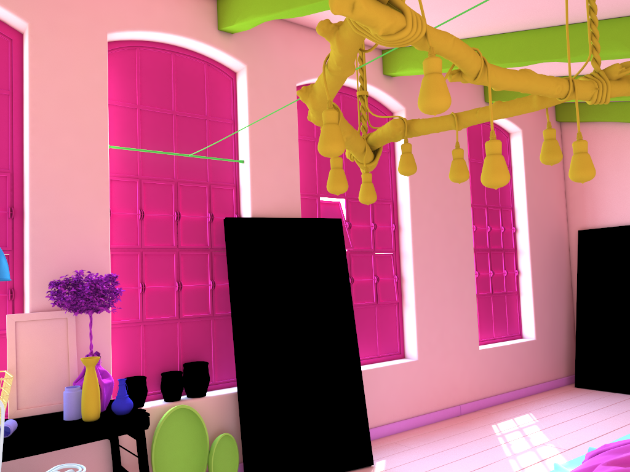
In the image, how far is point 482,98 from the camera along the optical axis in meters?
7.07

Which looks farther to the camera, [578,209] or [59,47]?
[578,209]

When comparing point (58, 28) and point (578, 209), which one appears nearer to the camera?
point (58, 28)

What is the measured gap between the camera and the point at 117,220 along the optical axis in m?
4.35

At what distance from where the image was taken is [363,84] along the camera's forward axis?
3.22 metres

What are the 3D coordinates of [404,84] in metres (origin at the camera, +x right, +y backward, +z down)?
(1.02, -6.19, -1.79)

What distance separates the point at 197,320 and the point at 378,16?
11.9 ft

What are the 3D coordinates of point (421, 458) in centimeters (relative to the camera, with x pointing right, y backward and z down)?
(95, -488, 193)

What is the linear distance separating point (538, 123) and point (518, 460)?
496cm

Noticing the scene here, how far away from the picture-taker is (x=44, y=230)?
383 cm

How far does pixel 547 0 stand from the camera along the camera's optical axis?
3.85 m

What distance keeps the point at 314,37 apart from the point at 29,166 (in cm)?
298

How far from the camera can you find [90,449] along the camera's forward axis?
3.90 meters

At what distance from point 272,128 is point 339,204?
1226 mm

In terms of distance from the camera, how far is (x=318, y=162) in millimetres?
5639

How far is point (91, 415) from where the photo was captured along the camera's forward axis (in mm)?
3337

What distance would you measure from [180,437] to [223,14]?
3.53 metres

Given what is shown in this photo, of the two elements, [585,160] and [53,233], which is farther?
[53,233]

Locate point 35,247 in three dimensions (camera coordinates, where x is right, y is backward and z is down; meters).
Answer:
(-1.94, -3.79, 0.04)

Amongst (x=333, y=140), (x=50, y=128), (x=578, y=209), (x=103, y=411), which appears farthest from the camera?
(x=578, y=209)

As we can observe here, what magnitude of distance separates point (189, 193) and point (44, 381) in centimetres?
188

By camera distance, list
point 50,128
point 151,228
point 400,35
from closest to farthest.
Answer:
point 400,35, point 50,128, point 151,228

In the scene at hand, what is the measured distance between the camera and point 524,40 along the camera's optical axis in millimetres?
4623
